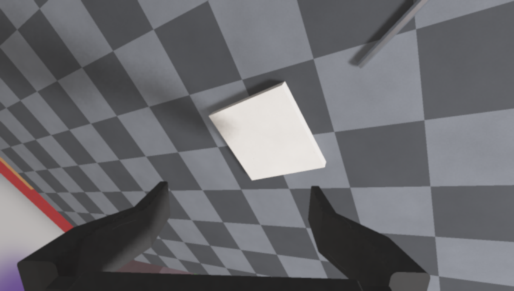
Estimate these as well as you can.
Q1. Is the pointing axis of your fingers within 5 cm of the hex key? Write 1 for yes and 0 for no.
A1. 0

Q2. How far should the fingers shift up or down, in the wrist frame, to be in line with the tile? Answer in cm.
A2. Up by 2.7 cm.

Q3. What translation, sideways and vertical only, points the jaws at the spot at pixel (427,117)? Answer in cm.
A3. Right by 11.3 cm; up by 4.7 cm.

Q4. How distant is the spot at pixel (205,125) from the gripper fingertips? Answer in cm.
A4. Around 10.0 cm.

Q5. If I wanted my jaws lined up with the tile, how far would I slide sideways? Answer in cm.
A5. Right by 1.9 cm.

